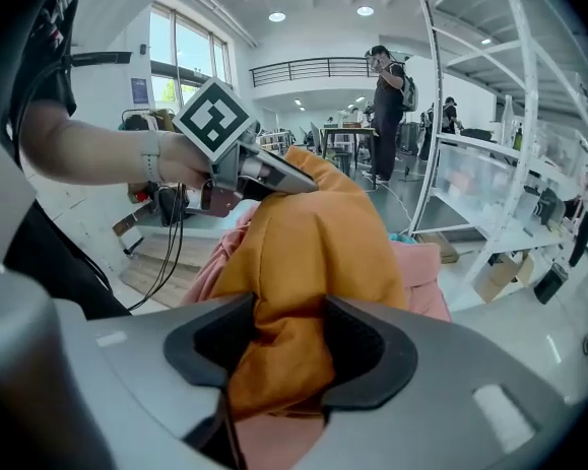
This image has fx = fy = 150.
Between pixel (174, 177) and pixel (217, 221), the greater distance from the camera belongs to pixel (217, 221).
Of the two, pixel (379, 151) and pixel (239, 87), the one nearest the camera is pixel (379, 151).
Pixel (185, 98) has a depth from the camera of 7.2 feet.
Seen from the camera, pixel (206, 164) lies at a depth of 0.5 feet.
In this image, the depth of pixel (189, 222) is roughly 5.0 feet.
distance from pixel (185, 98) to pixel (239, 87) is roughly 7.2 feet
